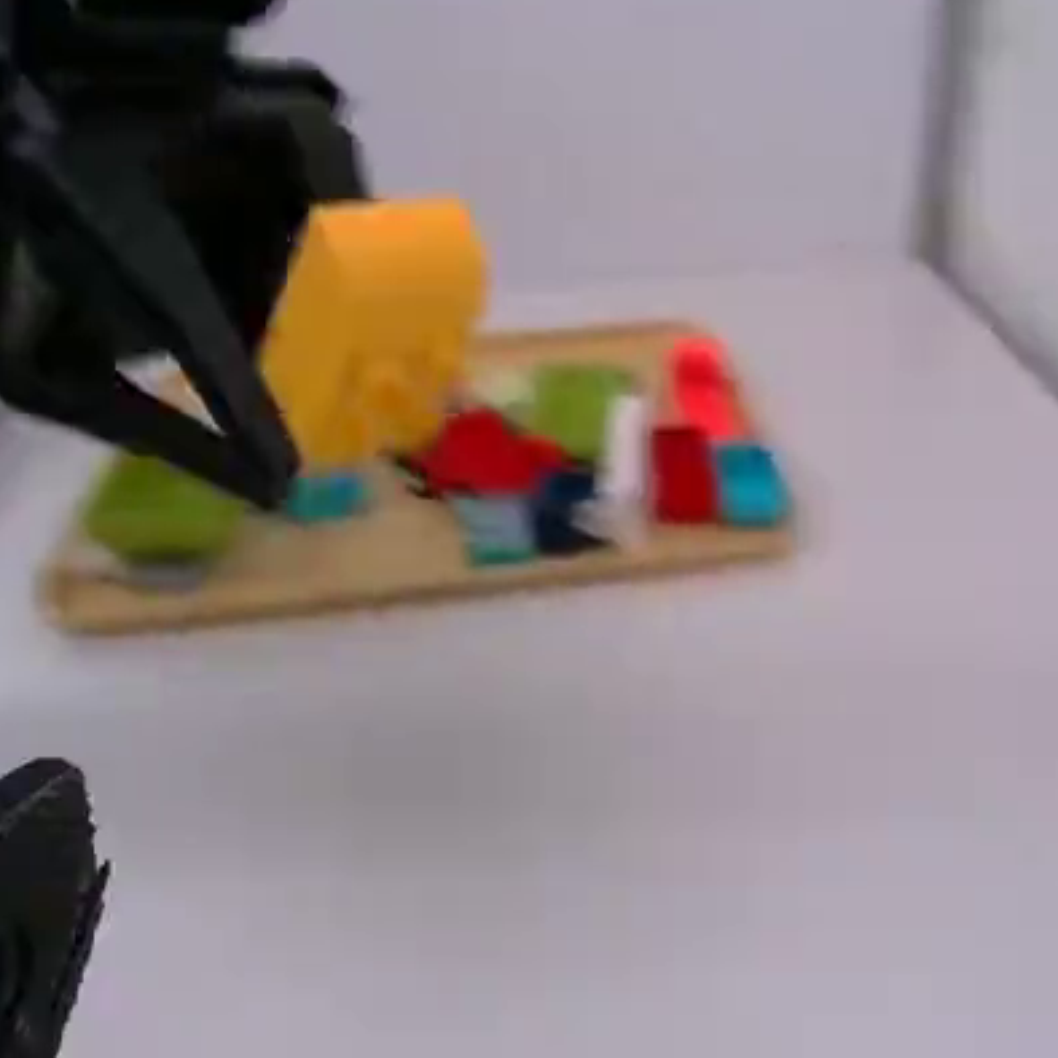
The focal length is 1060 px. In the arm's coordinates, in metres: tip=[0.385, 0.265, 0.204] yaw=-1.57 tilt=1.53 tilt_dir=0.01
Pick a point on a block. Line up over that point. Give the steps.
Block: pixel (374, 312)
Spot straight below the gripper: below the picture
Gap right in the picture ≈ -0.040 m
Gap up in the picture ≈ 0.105 m
Picture right, in the arm's axes = (cos(yaw), sin(yaw)) = (cos(-1.57), sin(-1.57)) = (0.001, -1.000)
Picture up, in the arm's axes = (-sin(yaw), cos(yaw)) = (1.000, 0.001)
Move = gap right * picture right + gap up * picture up = -0.040 * (0.001, -1.000) + 0.105 * (1.000, 0.001) = (0.105, 0.040) m
Goal = tip + move = (0.385, 0.265) + (0.105, 0.040) = (0.490, 0.305) m
Length of the move = sqrt(0.105^2 + 0.040^2) = 0.112 m
Lined up already (within 0.02 m)? 0.112 >= 0.02, so no
